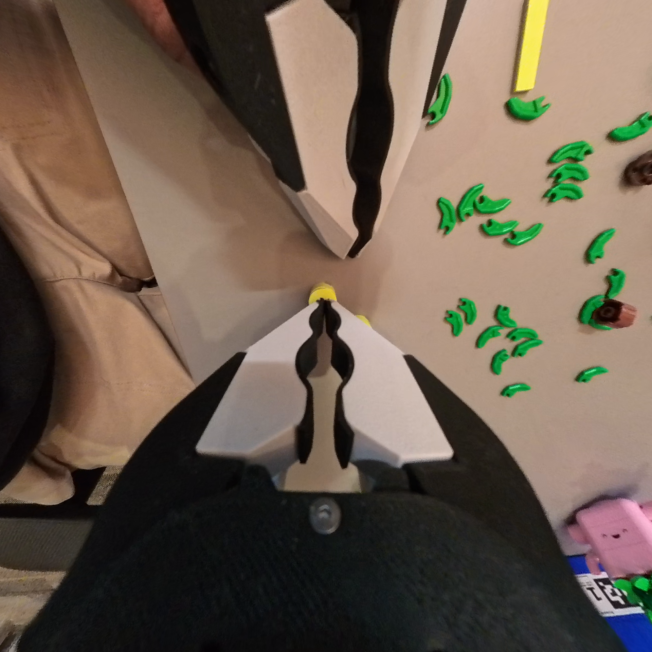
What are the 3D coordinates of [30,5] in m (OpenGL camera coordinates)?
(-0.183, 0.198, -0.169)

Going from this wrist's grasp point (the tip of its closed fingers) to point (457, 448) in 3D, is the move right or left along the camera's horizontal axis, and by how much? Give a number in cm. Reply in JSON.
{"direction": "right", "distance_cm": 3.1}

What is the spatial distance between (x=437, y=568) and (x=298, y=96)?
103 millimetres

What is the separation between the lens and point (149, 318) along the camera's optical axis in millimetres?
247

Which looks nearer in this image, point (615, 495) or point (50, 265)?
point (50, 265)

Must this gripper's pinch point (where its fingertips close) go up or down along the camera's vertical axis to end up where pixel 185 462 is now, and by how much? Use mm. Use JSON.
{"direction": "down", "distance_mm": 45}

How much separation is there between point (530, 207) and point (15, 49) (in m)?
0.320

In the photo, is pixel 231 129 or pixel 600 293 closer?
pixel 231 129

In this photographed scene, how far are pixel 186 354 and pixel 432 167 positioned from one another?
185mm

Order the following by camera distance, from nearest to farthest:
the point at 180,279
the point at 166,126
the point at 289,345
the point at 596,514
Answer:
the point at 289,345 < the point at 166,126 < the point at 180,279 < the point at 596,514

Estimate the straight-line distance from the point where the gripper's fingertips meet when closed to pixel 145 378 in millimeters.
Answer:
198

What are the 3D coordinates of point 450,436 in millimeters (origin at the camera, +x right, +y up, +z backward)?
(31, -27, -68)

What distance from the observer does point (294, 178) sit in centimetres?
8.5

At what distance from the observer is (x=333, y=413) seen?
0.209 meters

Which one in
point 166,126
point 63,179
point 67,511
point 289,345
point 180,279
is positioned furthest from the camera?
point 67,511

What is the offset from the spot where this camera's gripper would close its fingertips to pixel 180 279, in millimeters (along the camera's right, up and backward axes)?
(-87, 13, -11)

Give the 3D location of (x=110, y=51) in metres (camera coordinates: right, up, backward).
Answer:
(-0.095, 0.121, -0.121)

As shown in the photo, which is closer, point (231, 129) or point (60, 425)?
point (231, 129)

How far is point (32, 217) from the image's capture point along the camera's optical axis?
201 mm

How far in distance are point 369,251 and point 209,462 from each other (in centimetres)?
13.1

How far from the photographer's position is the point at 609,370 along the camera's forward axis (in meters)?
0.191

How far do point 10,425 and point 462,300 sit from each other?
29.0cm

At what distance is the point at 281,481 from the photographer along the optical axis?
0.084m

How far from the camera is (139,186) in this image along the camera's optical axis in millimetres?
143

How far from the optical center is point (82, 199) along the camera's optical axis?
206 mm

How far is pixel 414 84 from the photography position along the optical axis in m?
0.090

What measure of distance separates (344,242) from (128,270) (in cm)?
23.7
